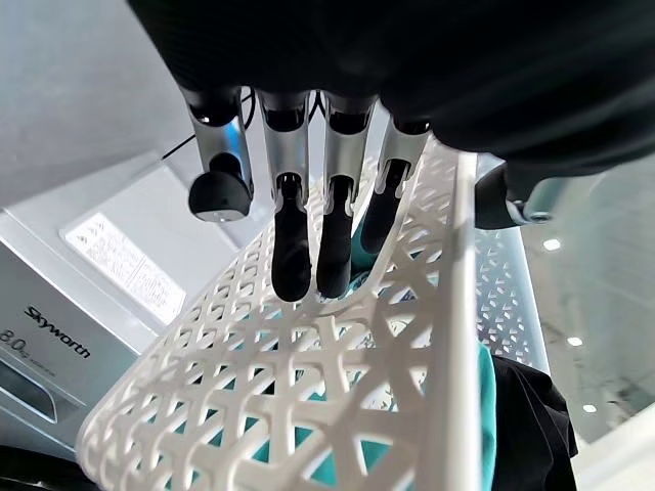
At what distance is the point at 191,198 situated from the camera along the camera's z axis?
111 mm

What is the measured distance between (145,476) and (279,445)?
0.050 m

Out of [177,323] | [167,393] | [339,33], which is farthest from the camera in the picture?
[177,323]

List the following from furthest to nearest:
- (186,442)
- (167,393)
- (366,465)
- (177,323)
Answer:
(177,323) → (167,393) → (186,442) → (366,465)

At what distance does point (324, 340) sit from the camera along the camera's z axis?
0.334 feet

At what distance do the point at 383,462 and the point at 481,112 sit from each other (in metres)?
0.075

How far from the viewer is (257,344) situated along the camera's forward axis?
0.121 meters

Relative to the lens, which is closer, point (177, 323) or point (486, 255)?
point (177, 323)

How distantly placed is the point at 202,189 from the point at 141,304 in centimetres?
29.7

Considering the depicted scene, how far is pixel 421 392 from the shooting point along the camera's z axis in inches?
2.71

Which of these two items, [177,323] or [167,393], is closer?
[167,393]

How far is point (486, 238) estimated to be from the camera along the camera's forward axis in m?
0.282

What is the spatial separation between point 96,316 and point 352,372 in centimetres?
31.3

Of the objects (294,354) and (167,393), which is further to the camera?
(167,393)

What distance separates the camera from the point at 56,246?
281 mm

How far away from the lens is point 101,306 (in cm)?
29.8

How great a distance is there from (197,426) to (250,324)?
0.042m

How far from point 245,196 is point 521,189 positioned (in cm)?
8.7

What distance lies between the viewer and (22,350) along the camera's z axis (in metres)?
0.287

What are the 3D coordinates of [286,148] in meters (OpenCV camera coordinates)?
(-0.017, -0.039, 0.108)

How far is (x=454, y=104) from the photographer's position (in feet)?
0.198

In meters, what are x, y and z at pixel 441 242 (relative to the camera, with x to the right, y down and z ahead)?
(0.035, -0.007, 0.104)

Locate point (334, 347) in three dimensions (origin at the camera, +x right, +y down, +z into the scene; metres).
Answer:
(0.000, 0.026, 0.097)
